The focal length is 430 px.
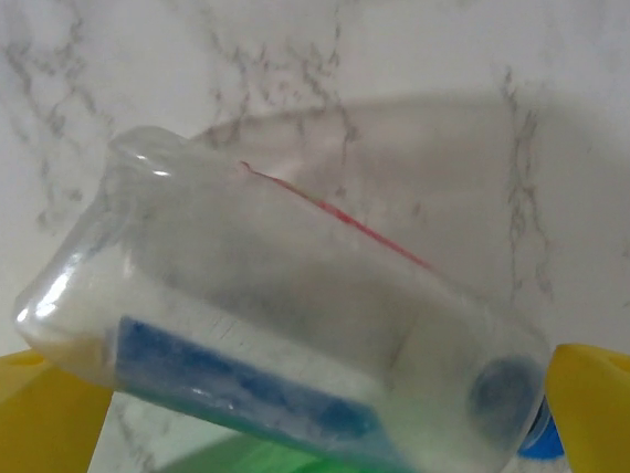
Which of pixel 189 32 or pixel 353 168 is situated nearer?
pixel 189 32

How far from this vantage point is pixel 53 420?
78 mm

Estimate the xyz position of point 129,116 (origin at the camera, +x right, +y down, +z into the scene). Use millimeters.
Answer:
(-49, -32, 115)

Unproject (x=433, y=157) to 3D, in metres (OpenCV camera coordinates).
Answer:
(0.042, -0.028, 0.152)

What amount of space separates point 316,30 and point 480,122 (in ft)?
0.23

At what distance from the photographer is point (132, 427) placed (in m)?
0.13

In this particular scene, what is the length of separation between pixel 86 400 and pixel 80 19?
9.0 cm

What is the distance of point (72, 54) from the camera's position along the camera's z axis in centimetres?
10.8

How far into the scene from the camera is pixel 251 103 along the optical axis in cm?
12.6

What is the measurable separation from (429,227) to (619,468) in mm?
94

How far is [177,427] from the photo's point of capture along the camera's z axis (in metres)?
0.13

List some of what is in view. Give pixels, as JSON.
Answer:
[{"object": "clear bottle", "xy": [293, 329]}]

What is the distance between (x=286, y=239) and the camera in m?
0.12

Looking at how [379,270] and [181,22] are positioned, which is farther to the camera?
[379,270]

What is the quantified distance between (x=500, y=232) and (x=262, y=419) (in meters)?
0.12

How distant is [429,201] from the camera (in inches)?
6.06

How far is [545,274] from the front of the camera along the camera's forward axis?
0.596 ft

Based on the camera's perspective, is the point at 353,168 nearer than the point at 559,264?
Yes
